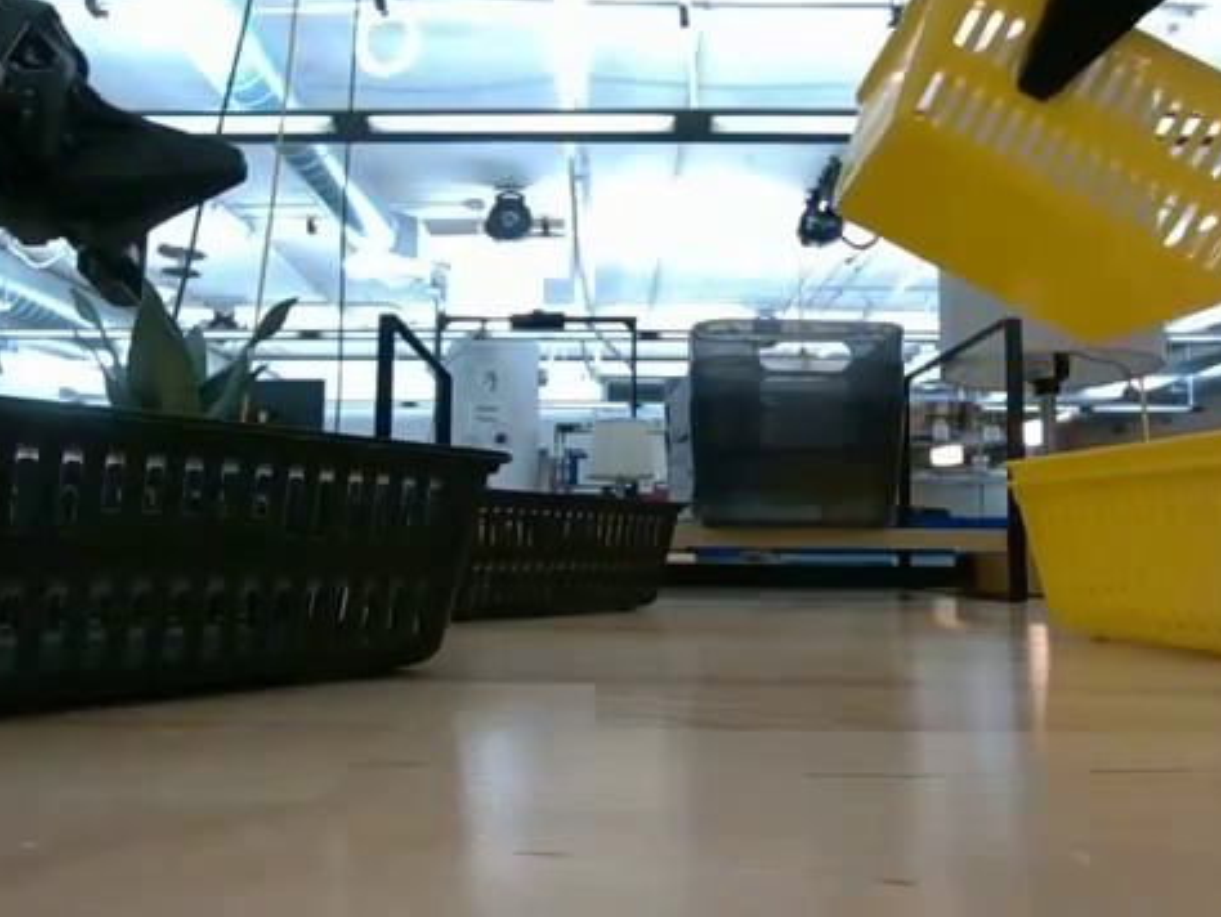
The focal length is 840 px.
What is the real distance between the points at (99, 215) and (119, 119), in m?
0.046
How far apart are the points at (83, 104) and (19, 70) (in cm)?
2.5
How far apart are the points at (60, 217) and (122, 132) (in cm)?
5.4
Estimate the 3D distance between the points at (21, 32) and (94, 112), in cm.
5.6
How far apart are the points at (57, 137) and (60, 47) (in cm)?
9.3
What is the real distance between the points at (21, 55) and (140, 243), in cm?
10.9
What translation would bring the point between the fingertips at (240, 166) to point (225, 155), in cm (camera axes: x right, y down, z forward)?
-0.4, -0.2, -0.9
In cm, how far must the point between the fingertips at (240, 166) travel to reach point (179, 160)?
2.8
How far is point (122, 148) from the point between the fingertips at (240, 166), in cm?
4.9
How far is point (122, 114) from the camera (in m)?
0.375
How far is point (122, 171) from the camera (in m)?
0.368
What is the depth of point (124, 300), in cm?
45.1
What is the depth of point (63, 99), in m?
0.358
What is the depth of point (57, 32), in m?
0.404
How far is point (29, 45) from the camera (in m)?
0.389
